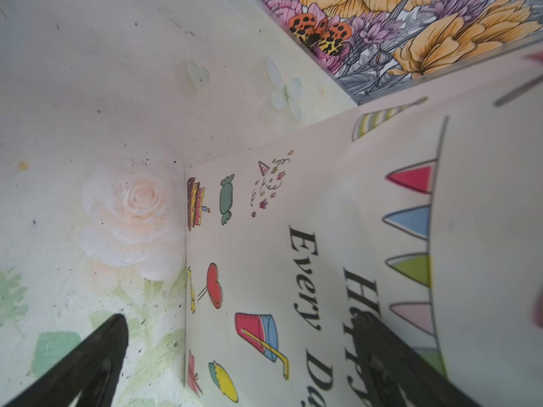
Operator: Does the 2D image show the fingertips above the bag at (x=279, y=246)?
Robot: no
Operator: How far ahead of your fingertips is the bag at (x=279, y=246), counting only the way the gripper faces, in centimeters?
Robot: 4.6
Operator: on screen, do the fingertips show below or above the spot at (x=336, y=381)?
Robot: above
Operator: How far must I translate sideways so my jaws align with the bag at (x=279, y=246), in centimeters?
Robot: right by 2.2
